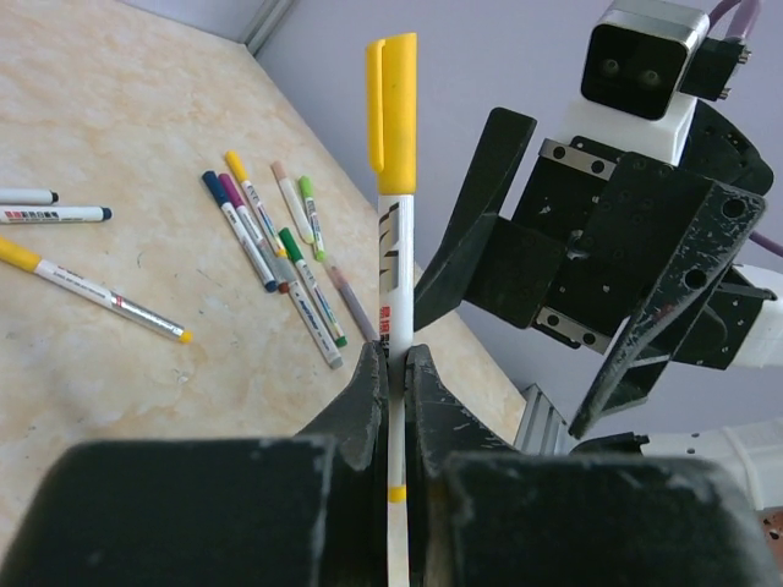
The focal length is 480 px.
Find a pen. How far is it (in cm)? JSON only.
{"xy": [15, 256], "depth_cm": 27.7}
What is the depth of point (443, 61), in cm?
69.0
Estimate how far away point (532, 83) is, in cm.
65.3
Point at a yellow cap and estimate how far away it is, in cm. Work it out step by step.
Pixel: (389, 55)
Edge pixels: (391, 37), (391, 193)
Size in pixels = 193 − 37 = 156 px
Physical size ≈ 4.0 cm
Distance = focal length × physical size ÷ size in pixels = 480 × 4.0 ÷ 156 = 12.3 cm
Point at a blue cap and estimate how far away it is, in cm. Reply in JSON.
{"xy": [211, 177], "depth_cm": 46.1}
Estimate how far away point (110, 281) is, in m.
0.324
